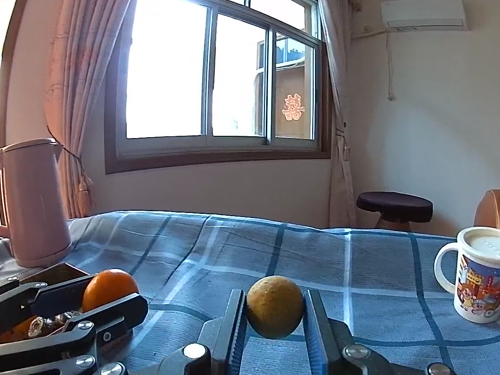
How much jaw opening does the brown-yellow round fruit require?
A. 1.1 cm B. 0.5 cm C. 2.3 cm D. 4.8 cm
C. 2.3 cm
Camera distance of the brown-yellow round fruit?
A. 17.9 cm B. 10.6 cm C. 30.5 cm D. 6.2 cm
B. 10.6 cm
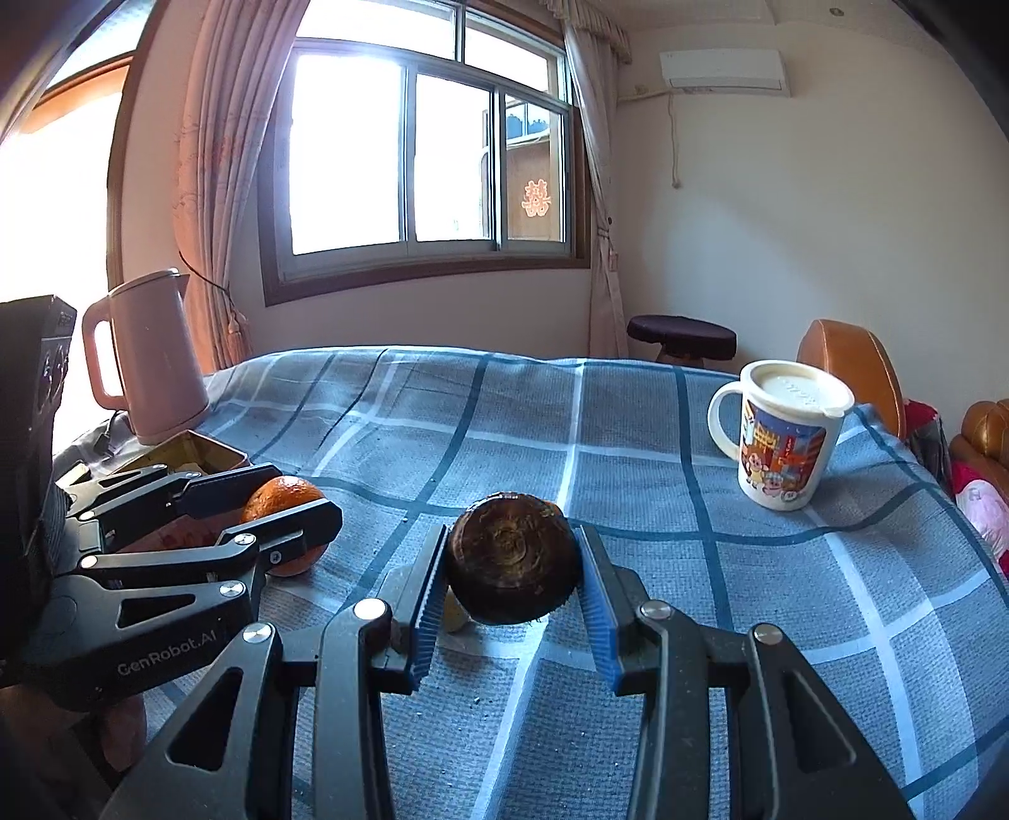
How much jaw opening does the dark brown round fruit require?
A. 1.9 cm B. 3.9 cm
B. 3.9 cm
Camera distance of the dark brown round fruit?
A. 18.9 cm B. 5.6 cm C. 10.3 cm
C. 10.3 cm
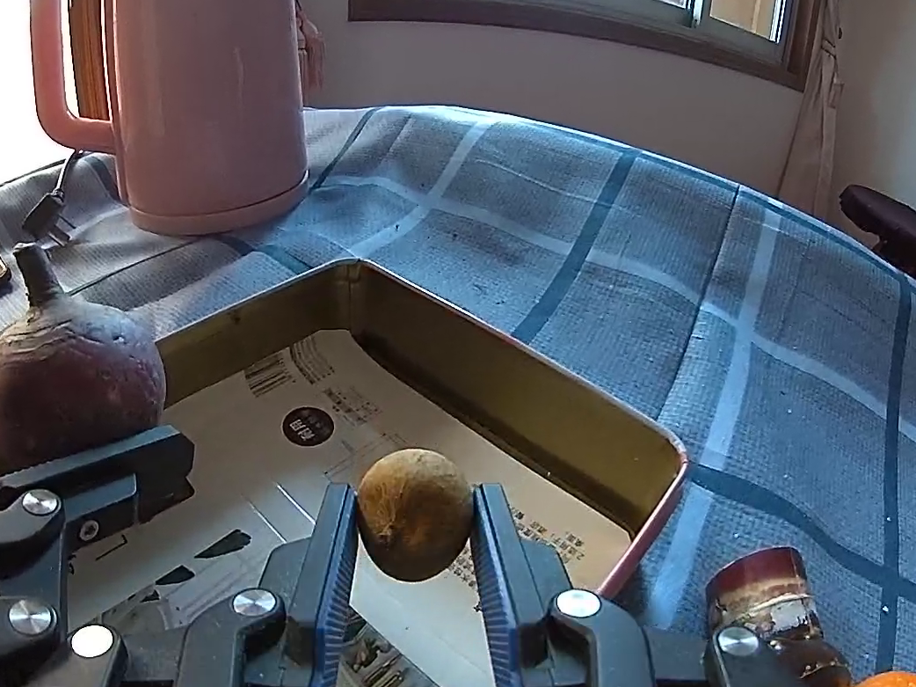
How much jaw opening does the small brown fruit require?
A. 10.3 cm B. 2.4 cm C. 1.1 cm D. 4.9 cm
B. 2.4 cm
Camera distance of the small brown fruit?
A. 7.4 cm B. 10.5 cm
B. 10.5 cm
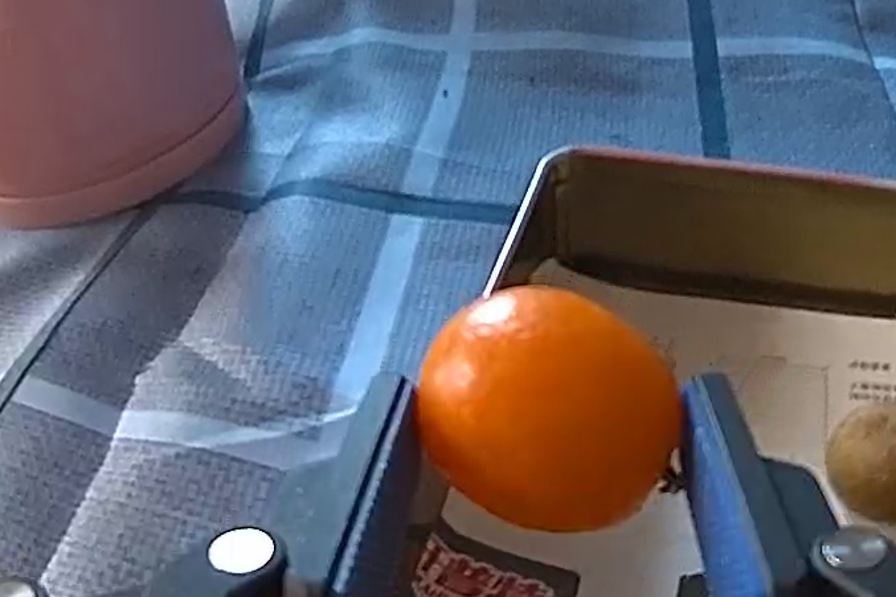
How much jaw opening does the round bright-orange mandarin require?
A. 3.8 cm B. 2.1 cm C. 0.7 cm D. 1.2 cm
A. 3.8 cm
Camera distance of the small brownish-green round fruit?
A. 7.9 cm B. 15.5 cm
B. 15.5 cm
